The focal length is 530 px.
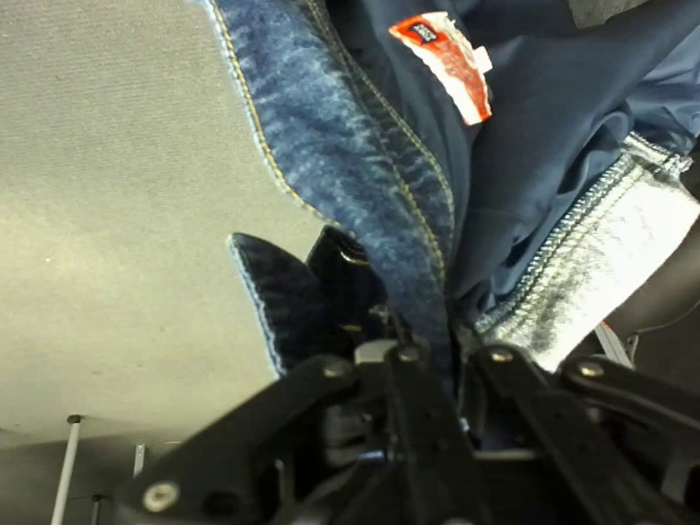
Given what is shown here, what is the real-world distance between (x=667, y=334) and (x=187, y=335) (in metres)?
1.930

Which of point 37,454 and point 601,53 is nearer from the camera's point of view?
point 601,53

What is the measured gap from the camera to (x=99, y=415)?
10.142ft

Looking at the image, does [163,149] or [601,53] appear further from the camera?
[163,149]

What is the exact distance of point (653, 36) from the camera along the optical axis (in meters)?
0.198

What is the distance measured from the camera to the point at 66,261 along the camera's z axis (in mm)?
2009

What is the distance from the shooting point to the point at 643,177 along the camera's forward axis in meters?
0.206

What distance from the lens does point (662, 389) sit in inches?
4.60

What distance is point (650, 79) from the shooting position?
202 mm

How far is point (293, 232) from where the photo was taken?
2042mm

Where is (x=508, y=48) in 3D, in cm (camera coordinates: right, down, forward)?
(5.7, -7.7, 19.6)

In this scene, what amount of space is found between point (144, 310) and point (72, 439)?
4.190 feet

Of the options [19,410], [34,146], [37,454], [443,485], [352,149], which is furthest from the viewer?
[37,454]

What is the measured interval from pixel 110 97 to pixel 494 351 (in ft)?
5.319

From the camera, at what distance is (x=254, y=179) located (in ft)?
5.929

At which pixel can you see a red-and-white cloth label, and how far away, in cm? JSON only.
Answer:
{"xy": [448, 66], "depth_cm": 18.9}

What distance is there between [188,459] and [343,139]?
98 mm

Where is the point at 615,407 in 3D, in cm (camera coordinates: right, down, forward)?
(5.5, 3.0, 11.4)
